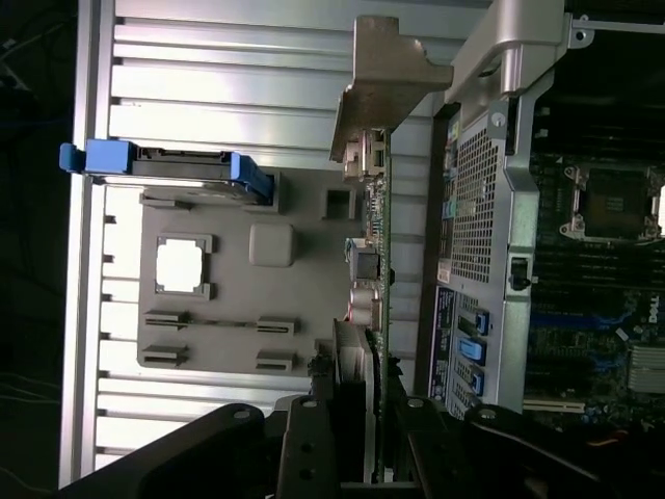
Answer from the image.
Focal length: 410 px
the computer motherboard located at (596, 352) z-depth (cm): 40
